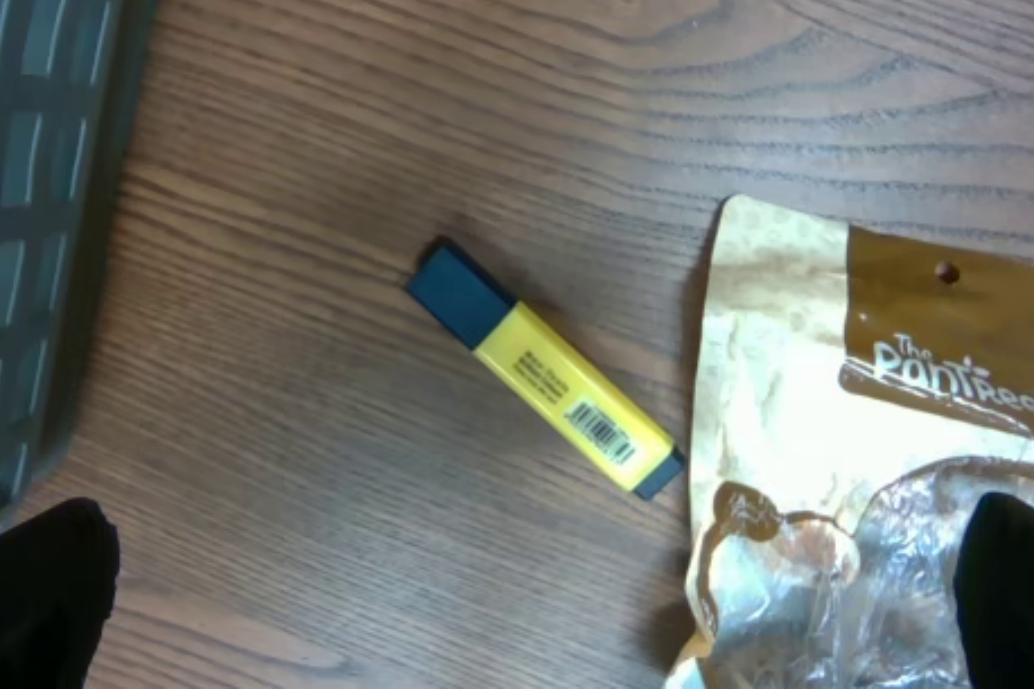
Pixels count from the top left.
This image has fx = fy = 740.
width across the yellow highlighter at pixel (x=472, y=306) (inches) = 1
the yellow highlighter at pixel (x=472, y=306) distance from viewpoint (inches) = 10
length estimate for the yellow highlighter at pixel (x=472, y=306) (inches) = 5
camera-to-crinkled paper-and-foil snack bag at pixel (x=931, y=373) distance (inches) = 9
